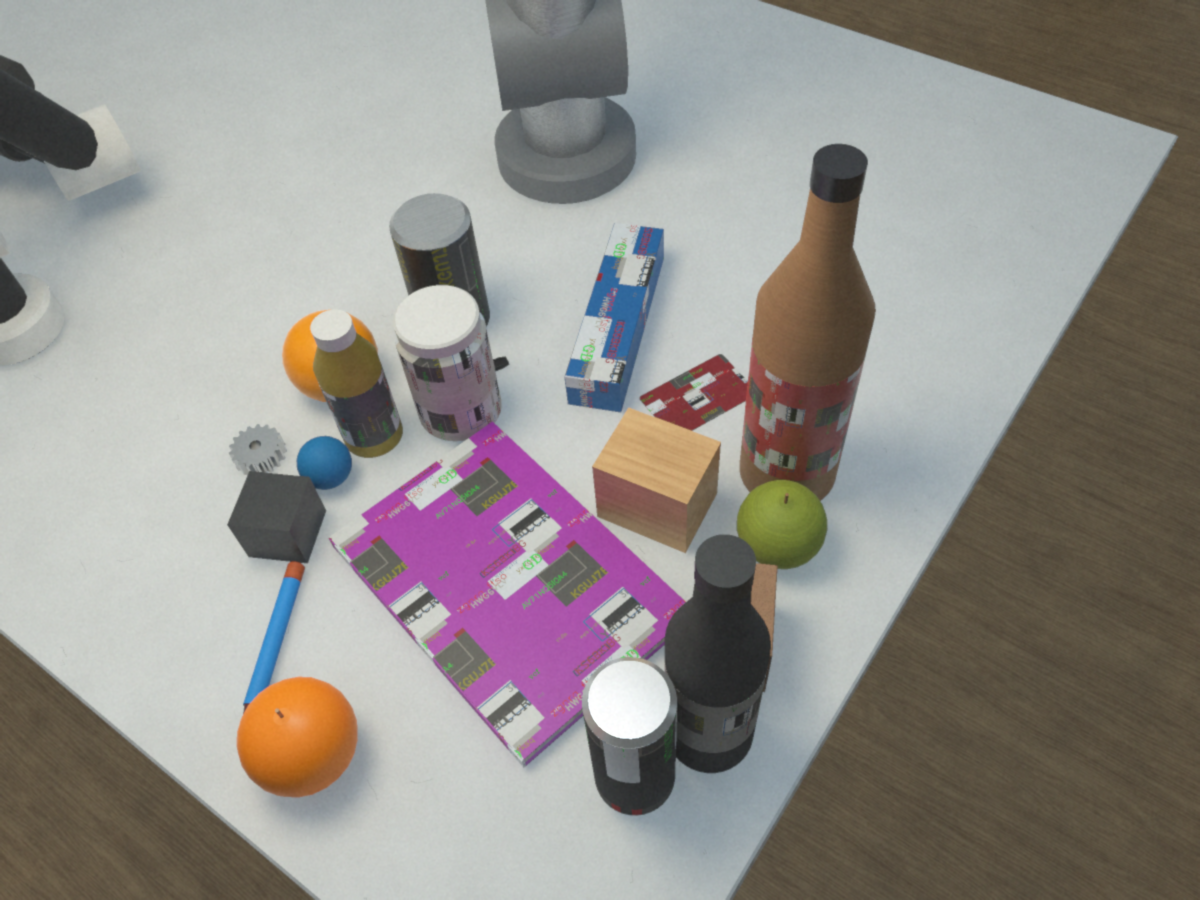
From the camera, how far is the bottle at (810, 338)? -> Estimated at 25.0 inches.
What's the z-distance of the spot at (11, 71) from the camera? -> About 39.5 inches.
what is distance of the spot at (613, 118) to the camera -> Approximately 40.3 inches.
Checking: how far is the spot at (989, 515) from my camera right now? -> I'd estimate 71.1 inches.
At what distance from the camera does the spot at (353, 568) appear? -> 30.3 inches from the camera.
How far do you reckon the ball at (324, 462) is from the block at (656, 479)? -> It's about 10.3 inches.
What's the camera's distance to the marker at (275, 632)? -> Maybe 29.0 inches.
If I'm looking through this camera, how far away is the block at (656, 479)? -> It's roughly 28.7 inches from the lens.
